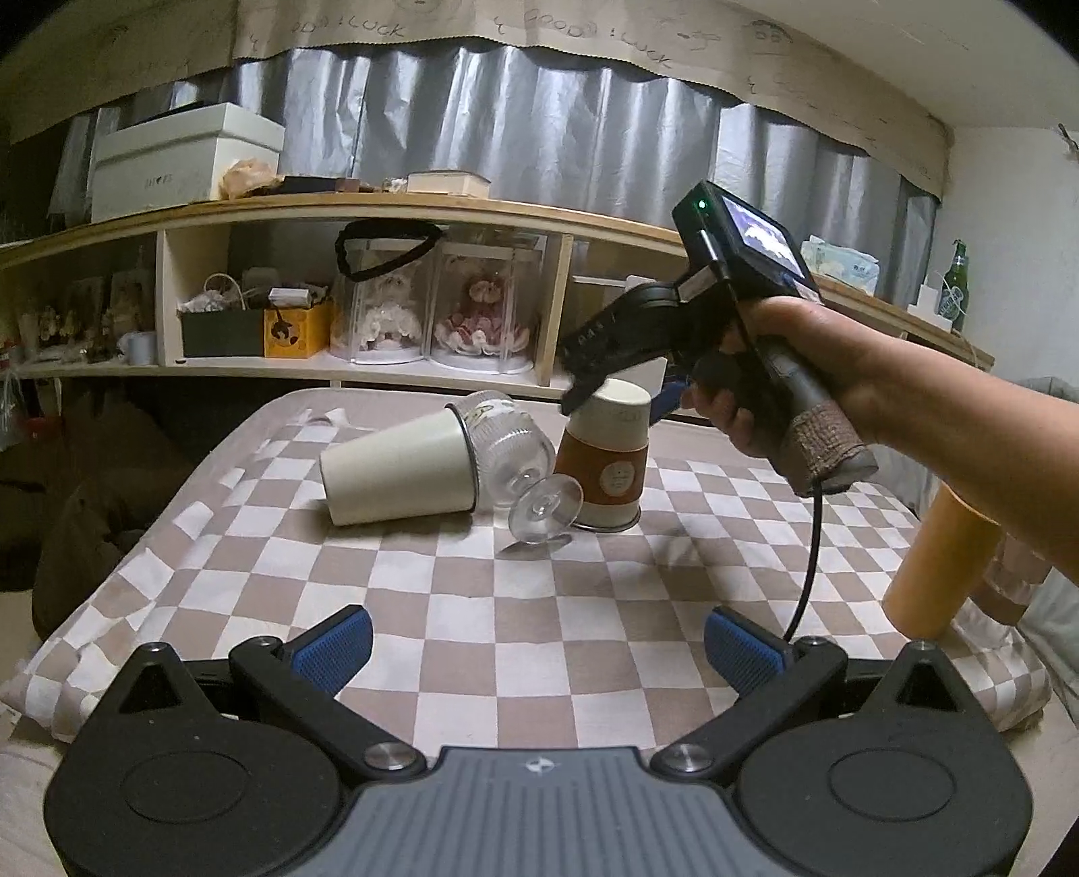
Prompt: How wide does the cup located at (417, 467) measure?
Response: 2.5 inches

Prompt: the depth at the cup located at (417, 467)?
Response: 13.3 inches

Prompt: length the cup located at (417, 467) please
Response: 4.1 inches

